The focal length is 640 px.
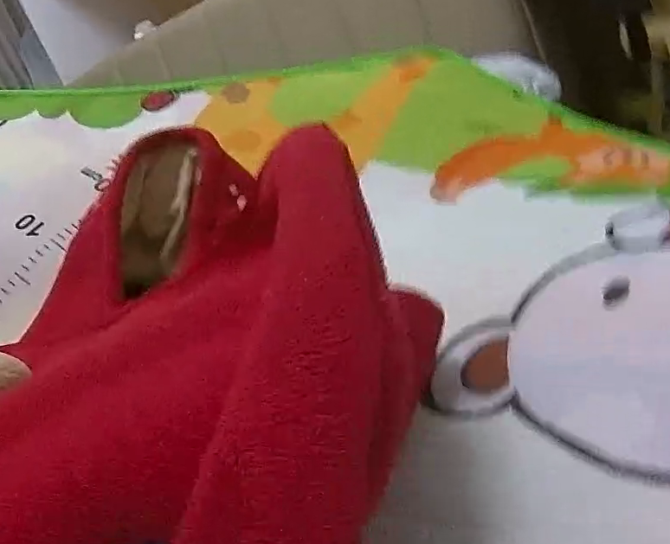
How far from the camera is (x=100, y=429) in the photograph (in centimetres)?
15.5

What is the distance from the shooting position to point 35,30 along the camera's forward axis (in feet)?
6.249

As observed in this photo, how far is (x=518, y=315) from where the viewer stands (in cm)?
29.8

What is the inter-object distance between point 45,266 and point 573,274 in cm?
47.2

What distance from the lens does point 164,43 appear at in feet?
5.205

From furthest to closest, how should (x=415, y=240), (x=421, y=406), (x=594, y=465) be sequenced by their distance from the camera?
(x=415, y=240)
(x=421, y=406)
(x=594, y=465)

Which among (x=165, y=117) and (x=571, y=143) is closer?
(x=571, y=143)

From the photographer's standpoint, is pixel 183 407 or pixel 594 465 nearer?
pixel 183 407

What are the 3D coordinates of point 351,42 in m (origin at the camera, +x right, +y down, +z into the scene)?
(0.049, -0.500, 1.343)

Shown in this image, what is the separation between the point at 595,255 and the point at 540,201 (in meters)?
0.156

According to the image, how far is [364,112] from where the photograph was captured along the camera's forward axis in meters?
0.689

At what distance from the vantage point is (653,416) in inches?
8.00

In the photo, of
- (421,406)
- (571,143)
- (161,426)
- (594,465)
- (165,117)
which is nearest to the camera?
(161,426)

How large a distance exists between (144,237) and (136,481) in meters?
0.281

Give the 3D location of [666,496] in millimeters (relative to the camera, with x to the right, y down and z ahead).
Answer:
(104, 62, 170)

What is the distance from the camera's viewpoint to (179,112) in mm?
744

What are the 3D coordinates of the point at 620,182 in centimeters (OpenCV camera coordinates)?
(22.7, -8.0, 47.8)

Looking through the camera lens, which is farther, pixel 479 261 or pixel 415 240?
pixel 415 240

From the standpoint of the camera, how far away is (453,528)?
0.628 ft

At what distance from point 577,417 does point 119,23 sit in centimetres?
229.2

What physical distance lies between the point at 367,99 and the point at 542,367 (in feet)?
1.660

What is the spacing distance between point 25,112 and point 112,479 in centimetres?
71.3

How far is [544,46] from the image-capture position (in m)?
1.234
